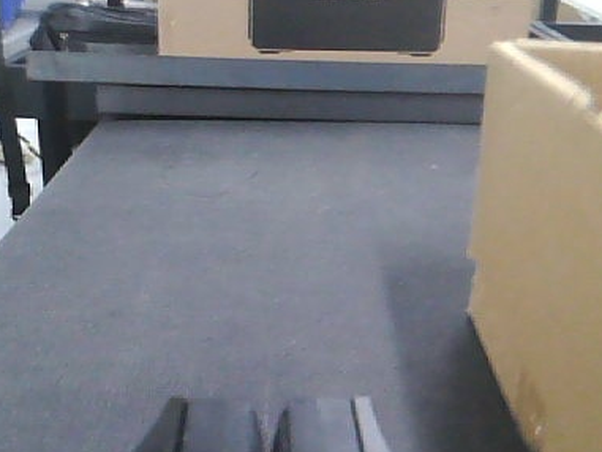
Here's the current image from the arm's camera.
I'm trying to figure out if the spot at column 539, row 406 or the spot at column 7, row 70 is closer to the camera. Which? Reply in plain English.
The closer one is the spot at column 539, row 406.
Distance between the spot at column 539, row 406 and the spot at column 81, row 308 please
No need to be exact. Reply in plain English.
Somewhere around 325 millimeters.
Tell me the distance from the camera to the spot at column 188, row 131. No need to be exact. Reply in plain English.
The spot at column 188, row 131 sits about 972 millimeters away.
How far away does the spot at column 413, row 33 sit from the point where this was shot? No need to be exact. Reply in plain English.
That's 994 millimeters.
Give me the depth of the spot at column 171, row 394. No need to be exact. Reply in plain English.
Its depth is about 466 millimeters.
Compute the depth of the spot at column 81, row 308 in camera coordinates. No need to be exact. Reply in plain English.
Somewhere near 562 millimeters.
